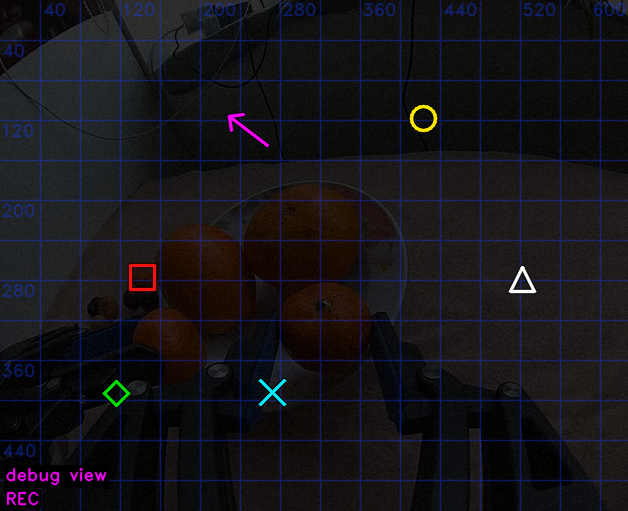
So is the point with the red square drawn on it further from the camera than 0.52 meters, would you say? No
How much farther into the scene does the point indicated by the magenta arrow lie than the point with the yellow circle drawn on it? About 0.115 meters
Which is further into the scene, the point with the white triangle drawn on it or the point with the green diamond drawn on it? The point with the white triangle drawn on it
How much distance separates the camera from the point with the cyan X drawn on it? About 0.133 meters
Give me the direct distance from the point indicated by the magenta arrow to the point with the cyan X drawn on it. About 0.479 meters
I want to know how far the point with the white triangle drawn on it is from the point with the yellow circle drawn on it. About 0.286 meters
